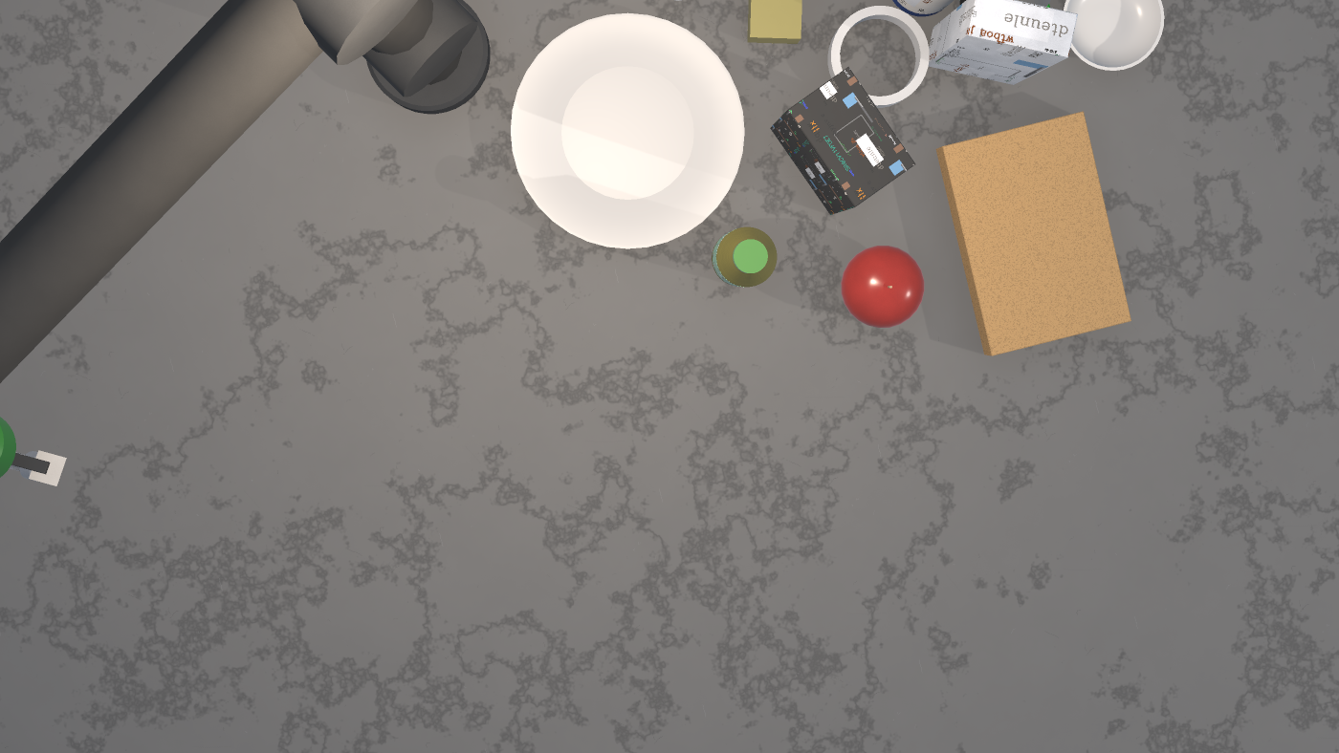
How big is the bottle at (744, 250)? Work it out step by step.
Real size ≈ 5.2 cm
Opposite edges: (744, 227), (744, 286)
Apparent size = 286 − 227 = 59 px
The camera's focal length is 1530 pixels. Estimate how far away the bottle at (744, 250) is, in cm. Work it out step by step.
Distance = focal length × real size / apparent size = 1530 × 5.2 / 59 = 134.8 cm
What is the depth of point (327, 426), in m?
1.47
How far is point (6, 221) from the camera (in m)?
1.45
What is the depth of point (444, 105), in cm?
141.8
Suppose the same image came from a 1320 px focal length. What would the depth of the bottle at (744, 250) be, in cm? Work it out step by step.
Distance = focal length × real size / apparent size = 1320 × 5.2 / 59 = 116.3 cm
